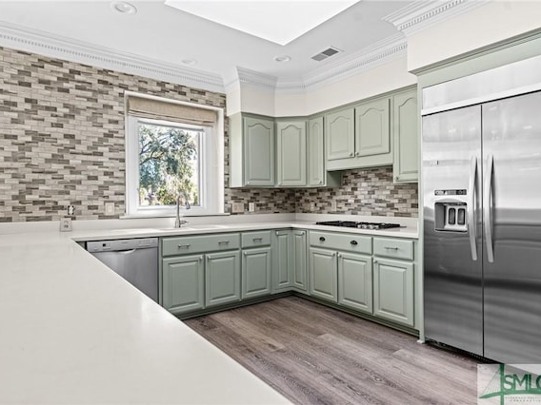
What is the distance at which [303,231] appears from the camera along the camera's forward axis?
12.6 feet

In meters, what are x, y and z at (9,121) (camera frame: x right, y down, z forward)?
(-2.18, -0.68, 2.90)

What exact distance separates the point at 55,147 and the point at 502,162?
11.5 feet

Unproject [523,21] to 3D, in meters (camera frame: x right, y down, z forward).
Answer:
(1.55, -1.11, 2.13)

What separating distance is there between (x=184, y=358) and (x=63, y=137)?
320cm

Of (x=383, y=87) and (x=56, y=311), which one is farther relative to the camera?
(x=383, y=87)

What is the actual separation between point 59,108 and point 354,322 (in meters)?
3.30

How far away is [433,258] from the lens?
102 inches

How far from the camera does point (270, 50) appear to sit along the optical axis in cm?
342

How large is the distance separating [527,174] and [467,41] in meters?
1.01

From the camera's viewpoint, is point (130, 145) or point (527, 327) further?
point (130, 145)

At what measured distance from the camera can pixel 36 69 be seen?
3.02m

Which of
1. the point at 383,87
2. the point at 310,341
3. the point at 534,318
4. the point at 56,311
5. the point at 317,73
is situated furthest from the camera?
the point at 317,73

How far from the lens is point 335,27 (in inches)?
116

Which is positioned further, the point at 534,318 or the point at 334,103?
the point at 334,103

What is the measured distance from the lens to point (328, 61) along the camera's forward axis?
369 cm

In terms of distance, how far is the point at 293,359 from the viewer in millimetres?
2439

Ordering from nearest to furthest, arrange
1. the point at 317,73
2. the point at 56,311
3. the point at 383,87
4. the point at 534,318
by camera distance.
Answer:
the point at 56,311
the point at 534,318
the point at 383,87
the point at 317,73

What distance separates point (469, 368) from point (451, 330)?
27cm

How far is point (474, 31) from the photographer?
2.36 meters

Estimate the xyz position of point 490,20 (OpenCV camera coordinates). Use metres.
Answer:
(1.45, -1.20, 2.28)

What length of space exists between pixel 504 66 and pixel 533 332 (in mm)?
1667

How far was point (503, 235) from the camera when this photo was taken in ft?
7.21
